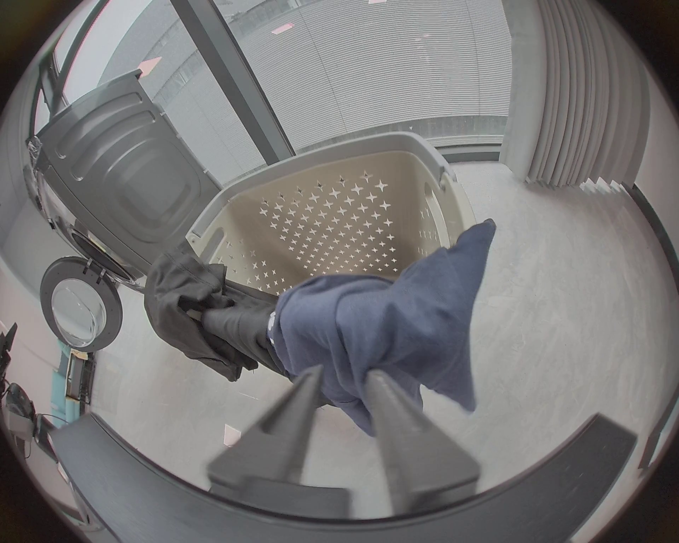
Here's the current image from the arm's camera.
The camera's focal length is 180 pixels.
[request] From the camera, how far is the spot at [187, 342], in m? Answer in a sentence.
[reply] The spot at [187, 342] appears at a camera distance of 0.164m.
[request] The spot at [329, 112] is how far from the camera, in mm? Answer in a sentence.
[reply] In camera coordinates, the spot at [329, 112] has a depth of 650mm.
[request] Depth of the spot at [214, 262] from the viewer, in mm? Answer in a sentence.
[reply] The spot at [214, 262] appears at a camera distance of 300mm.
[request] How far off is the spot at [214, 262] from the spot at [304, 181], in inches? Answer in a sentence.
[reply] Going straight from the spot at [304, 181] to the spot at [214, 262] covers 8.7in.
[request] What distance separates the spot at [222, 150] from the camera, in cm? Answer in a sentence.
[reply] Measured from the camera, the spot at [222, 150] is 76.4cm away.
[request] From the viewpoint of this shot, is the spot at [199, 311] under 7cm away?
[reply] no
